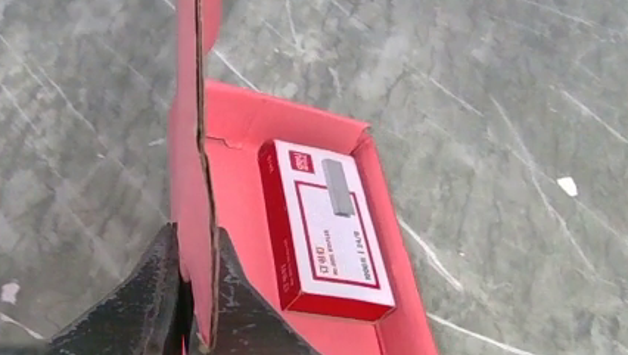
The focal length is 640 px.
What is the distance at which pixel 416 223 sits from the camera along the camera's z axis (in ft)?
0.913

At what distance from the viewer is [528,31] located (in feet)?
1.181

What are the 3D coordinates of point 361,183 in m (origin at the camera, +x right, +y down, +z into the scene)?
(0.018, 0.002, 0.253)

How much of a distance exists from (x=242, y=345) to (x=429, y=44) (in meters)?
0.282

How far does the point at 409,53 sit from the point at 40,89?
181 mm

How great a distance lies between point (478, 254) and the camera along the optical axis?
277 millimetres

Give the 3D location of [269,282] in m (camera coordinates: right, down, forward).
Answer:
(-0.016, 0.036, 0.220)

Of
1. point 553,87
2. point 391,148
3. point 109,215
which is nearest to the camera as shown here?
point 109,215

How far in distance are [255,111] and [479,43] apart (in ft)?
0.511

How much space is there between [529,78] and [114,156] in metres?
0.213

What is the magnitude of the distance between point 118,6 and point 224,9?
0.176ft

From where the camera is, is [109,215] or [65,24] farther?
[65,24]

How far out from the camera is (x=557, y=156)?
316mm

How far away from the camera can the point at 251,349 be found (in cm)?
7.8

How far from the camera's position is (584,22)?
37.4 cm

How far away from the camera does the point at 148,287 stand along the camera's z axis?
0.099m

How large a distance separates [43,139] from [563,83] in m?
0.258

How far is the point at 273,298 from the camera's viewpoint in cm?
21.7

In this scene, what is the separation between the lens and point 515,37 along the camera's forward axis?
356mm

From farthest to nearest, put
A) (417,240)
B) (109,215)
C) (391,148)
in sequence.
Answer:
1. (391,148)
2. (417,240)
3. (109,215)

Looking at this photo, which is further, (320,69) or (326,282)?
(320,69)

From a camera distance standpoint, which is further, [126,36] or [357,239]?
[126,36]

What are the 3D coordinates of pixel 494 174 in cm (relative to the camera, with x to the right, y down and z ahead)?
(8.0, -0.2, 30.2)
